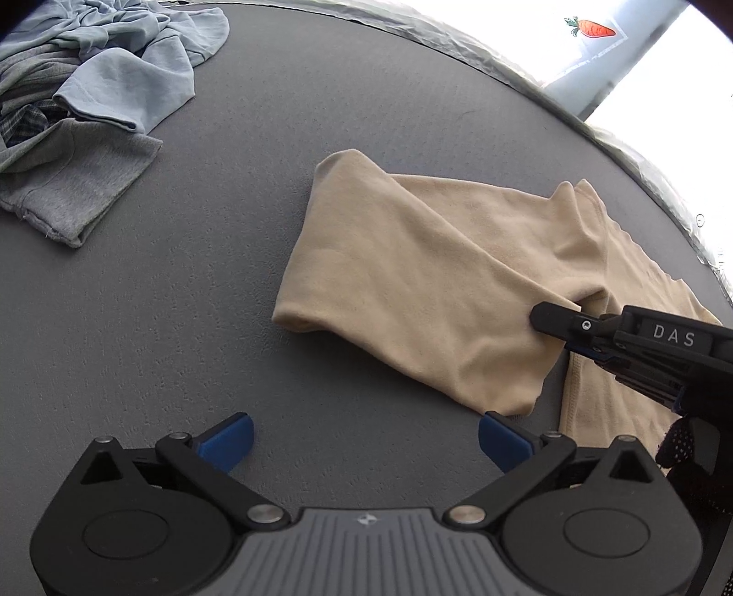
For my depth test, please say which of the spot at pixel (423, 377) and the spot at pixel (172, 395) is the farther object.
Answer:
The spot at pixel (423, 377) is more distant.
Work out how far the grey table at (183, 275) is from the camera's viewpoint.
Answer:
Roughly 16.2 cm.
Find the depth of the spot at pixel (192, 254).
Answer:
16.8 cm or so.
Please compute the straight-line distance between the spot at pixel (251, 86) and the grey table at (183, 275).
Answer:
~19.6 cm
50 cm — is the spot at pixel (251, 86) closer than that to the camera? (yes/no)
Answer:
yes
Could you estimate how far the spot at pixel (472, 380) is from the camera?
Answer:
It's about 18.1 cm away.
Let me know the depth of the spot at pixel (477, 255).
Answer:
Its depth is about 18.7 cm.
